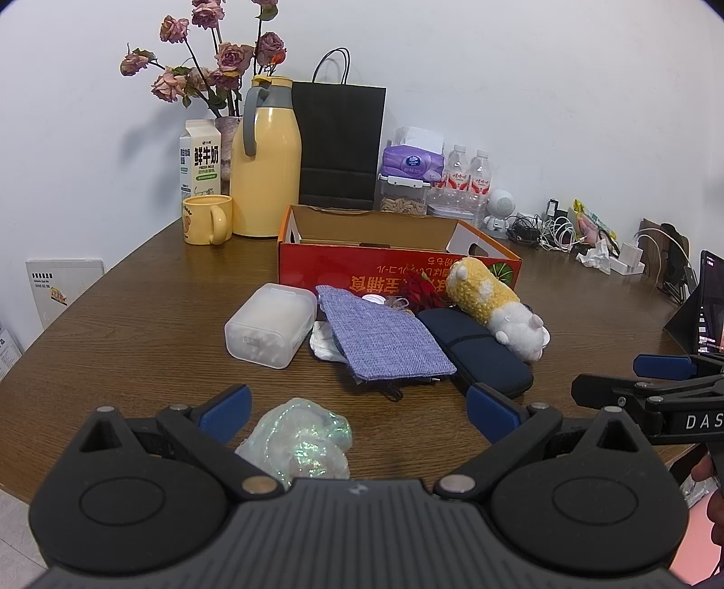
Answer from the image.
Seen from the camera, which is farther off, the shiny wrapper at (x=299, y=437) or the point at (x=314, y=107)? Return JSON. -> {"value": "point at (x=314, y=107)"}
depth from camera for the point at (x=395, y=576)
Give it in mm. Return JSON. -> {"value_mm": 38}
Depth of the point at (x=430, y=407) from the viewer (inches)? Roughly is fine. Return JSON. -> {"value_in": 11}
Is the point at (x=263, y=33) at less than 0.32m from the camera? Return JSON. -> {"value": false}
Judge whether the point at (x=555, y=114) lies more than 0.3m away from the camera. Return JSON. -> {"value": true}
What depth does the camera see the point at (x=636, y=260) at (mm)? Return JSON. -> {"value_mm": 744}
